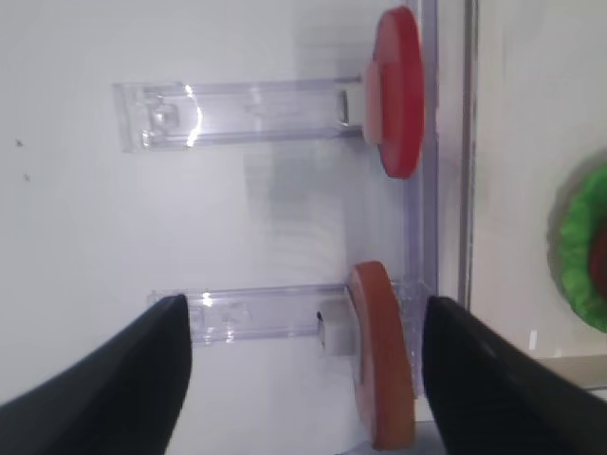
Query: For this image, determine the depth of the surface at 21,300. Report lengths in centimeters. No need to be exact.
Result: Estimated at 30 cm.
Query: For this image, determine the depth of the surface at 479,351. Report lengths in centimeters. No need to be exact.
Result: Estimated at 9 cm.
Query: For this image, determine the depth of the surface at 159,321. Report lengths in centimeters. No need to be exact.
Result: Estimated at 10 cm.
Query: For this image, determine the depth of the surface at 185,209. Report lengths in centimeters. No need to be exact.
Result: Estimated at 29 cm.
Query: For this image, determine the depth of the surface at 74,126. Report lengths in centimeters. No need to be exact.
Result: Estimated at 28 cm.
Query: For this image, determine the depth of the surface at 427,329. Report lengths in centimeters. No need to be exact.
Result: Estimated at 12 cm.
